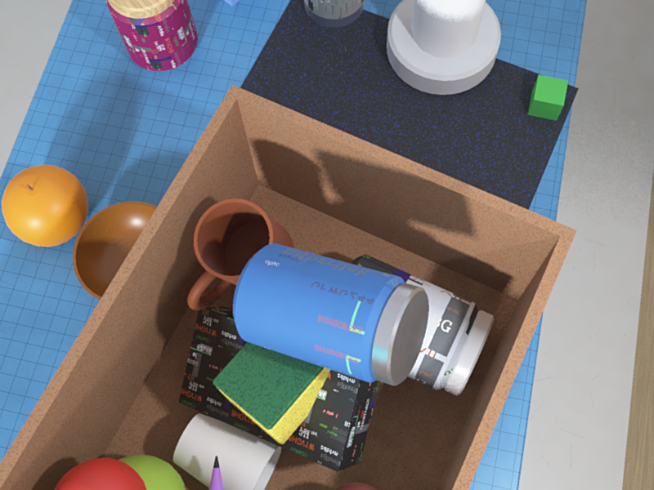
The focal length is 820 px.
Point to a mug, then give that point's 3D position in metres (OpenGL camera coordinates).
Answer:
(230, 245), at (-0.088, 0.000, -0.745)

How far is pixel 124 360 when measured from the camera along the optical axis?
0.685 metres

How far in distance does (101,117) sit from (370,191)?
32.9 cm

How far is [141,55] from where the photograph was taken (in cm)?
85.3

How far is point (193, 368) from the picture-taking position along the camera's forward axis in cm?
71.3

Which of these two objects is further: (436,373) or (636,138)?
(636,138)

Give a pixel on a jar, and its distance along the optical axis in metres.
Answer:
(331, 314), 0.563 metres

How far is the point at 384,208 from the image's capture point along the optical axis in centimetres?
73.1

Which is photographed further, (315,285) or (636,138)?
(636,138)

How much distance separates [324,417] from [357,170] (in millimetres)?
205

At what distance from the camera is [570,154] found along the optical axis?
5.120 ft

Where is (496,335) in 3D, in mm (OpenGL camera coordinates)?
(159, -85, -764)

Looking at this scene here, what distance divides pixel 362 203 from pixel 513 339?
201mm

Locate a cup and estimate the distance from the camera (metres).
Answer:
(230, 452), 0.673 metres

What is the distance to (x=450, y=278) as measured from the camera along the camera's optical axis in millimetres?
786

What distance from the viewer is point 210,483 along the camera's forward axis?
64.9 centimetres

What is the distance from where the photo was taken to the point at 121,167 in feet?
2.767

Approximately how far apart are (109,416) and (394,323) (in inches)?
11.80

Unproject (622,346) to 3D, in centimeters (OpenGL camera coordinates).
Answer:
(51.7, -17.8, -142.6)

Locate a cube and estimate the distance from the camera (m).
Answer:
(548, 97), 0.822 m

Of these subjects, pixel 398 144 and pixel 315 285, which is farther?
pixel 398 144
